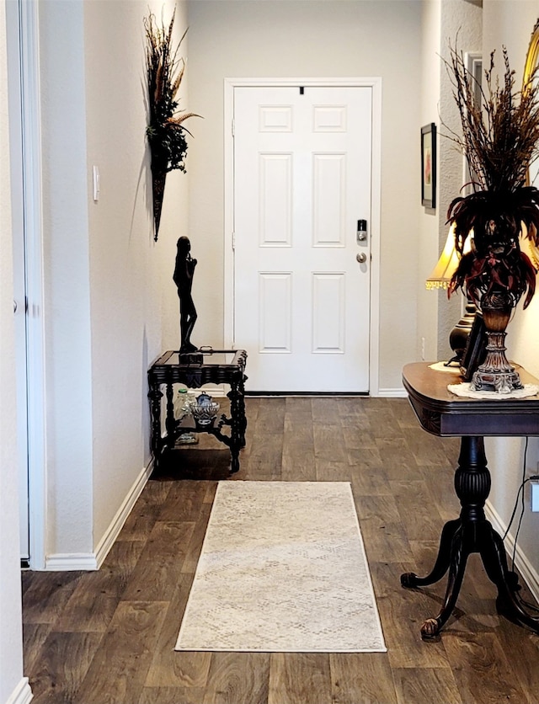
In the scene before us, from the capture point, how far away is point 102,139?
3295 millimetres

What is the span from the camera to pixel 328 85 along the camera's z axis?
601 centimetres

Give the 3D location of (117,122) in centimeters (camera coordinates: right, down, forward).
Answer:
(-58, -87, 356)

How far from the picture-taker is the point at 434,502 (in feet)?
12.9

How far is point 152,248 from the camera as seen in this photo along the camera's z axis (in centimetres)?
452

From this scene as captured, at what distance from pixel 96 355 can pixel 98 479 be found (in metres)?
0.44

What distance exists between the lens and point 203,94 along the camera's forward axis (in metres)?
6.06

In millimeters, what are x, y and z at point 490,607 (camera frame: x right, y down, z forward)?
(678, 784, 2865)

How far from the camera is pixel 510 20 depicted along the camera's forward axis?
328 cm

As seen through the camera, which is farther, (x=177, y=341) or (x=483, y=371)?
(x=177, y=341)

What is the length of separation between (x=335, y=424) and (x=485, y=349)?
2672 millimetres

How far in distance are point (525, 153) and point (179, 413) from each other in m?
3.06

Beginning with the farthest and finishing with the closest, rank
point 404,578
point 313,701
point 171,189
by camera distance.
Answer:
point 171,189 > point 404,578 > point 313,701

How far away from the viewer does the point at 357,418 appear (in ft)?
18.2

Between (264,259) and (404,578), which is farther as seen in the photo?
(264,259)

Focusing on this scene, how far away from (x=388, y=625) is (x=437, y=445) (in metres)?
2.22

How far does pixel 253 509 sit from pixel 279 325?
250 centimetres

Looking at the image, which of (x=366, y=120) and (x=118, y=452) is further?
(x=366, y=120)

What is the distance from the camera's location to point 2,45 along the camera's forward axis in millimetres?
2115

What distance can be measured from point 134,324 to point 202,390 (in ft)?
7.58

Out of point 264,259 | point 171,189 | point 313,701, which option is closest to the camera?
point 313,701

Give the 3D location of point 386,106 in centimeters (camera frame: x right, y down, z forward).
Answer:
(76, -158, 602)

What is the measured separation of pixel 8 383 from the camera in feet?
7.18
